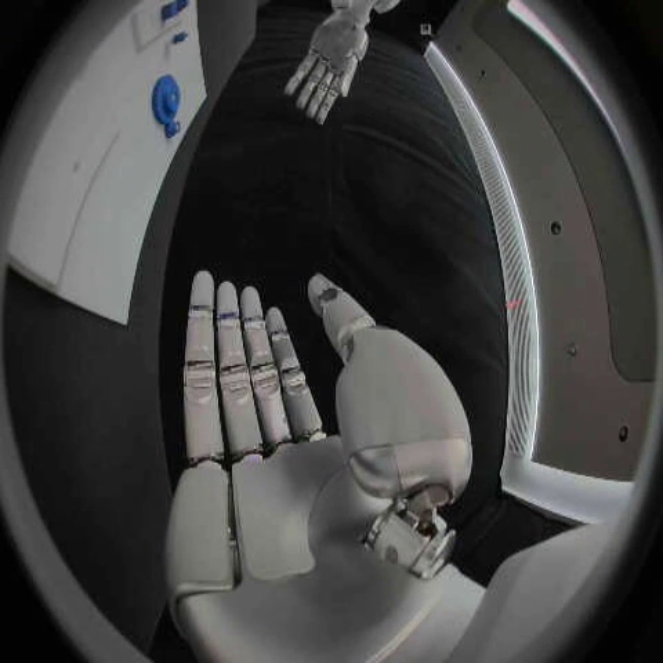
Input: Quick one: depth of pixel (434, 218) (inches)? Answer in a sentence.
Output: Seen from the camera, pixel (434, 218) lies at a depth of 33 inches.
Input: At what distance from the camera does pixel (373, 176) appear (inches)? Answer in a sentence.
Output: The camera is separated from pixel (373, 176) by 30 inches.
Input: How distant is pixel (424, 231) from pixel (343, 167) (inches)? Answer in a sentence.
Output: The estimated distance from pixel (424, 231) to pixel (343, 167) is 19 inches.
